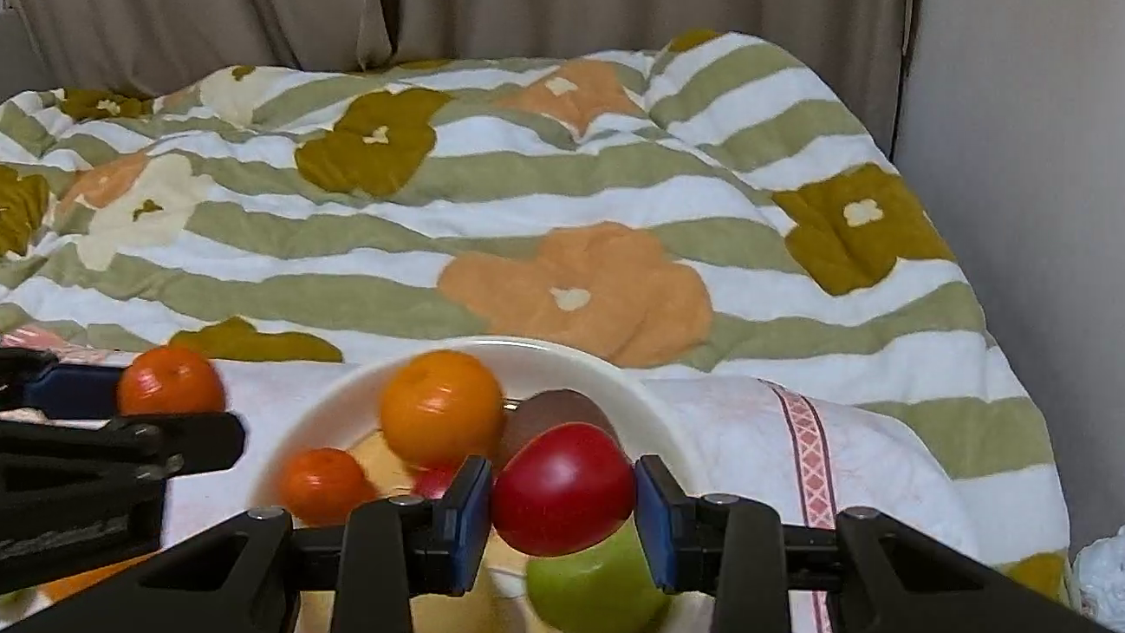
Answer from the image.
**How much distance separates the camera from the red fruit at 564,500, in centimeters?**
13.2 cm.

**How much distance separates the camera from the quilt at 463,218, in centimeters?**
78.8 cm.

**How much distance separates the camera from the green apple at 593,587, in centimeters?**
20.6 cm.

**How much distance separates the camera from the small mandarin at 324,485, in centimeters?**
25.3 cm.

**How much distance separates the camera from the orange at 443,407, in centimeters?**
27.5 cm.

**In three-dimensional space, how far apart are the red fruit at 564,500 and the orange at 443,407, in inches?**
6.0 in.

